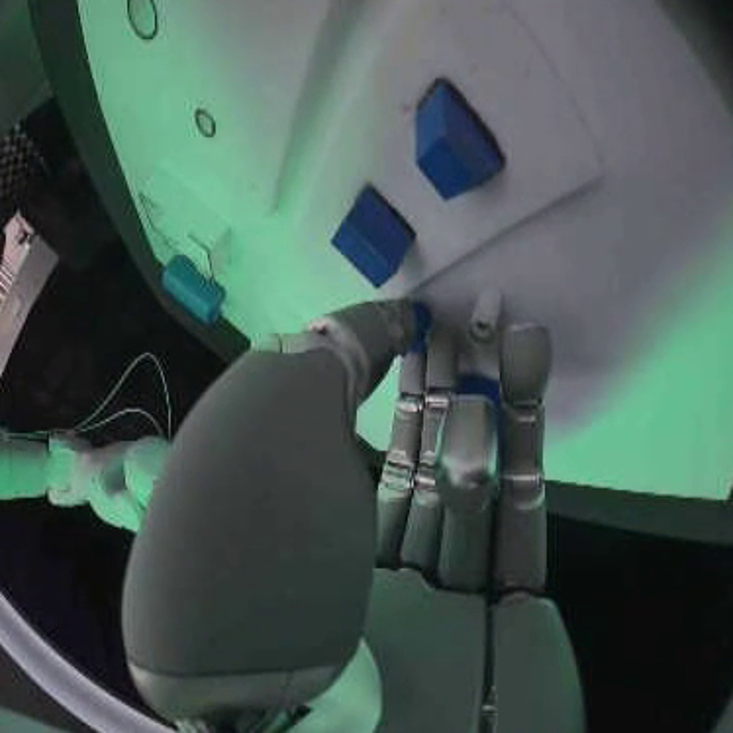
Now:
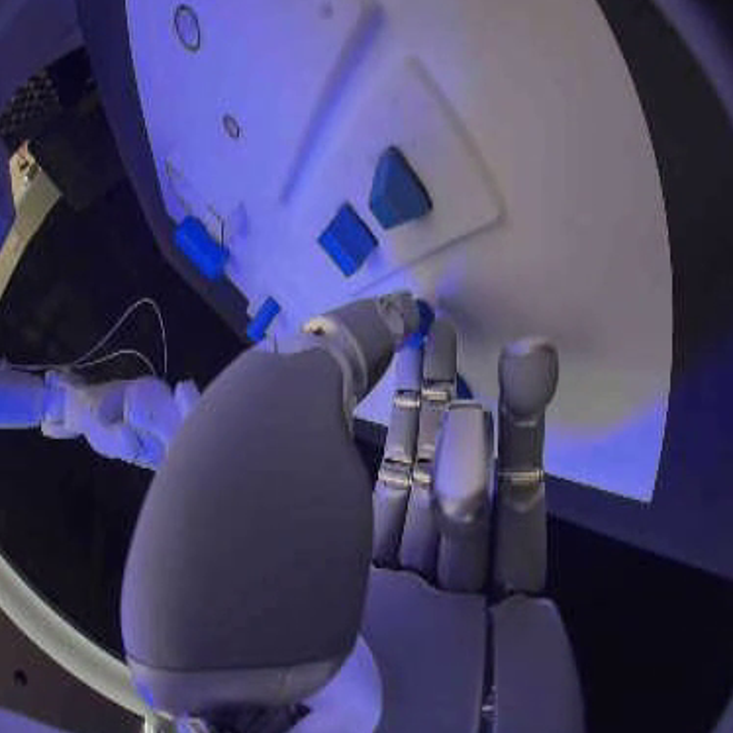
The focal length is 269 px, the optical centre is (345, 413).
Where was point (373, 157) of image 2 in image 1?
[409, 104]
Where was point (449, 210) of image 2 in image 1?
[529, 167]
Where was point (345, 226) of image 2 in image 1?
[370, 216]
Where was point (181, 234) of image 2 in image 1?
[169, 276]
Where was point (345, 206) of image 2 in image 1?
[368, 189]
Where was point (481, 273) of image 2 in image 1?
[560, 258]
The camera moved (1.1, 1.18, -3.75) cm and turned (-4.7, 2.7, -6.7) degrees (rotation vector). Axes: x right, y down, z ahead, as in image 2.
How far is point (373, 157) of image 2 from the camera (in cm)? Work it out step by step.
In image 1: (409, 104)
Lens distortion: too large to triangulate
Depth ≈ 8.3 cm
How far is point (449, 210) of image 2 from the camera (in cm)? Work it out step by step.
In image 1: (529, 167)
Lens distortion: too large to triangulate
Depth ≈ 8.1 cm
